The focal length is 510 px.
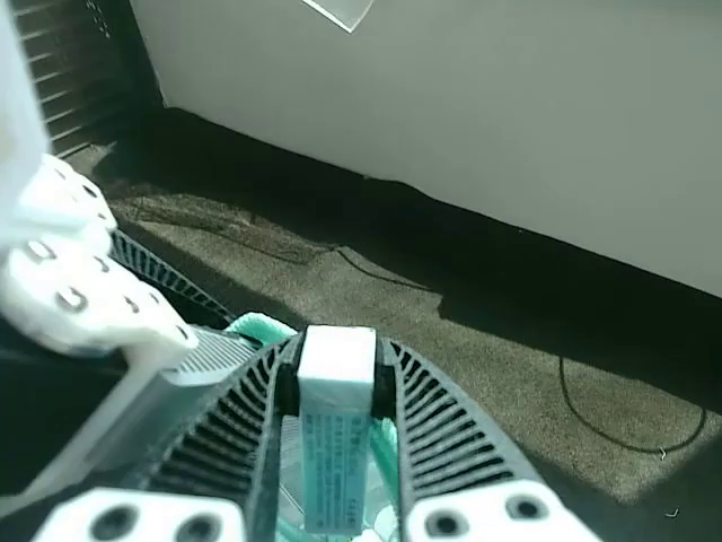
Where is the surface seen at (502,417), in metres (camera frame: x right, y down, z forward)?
(0.107, 0.112, 0.373)

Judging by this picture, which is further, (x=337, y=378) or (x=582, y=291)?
(x=582, y=291)

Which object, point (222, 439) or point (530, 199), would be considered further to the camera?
point (530, 199)

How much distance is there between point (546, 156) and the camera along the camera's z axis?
0.415 metres

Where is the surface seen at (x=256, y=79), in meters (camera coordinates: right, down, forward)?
(-0.102, -0.189, 0.531)

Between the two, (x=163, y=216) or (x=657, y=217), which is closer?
(x=657, y=217)

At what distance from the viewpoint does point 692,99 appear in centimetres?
33.1

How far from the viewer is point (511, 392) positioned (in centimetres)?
38.7

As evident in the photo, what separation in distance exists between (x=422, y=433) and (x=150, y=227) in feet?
1.735

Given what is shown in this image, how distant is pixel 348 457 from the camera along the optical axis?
0.126 metres

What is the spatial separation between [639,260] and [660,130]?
0.119 metres

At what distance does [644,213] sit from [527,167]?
96mm

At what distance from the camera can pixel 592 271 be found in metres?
0.471

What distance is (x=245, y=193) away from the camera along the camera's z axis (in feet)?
1.952

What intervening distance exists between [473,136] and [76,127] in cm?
46.3

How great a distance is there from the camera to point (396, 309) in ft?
1.496

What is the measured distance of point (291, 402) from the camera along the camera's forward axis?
4.63 inches
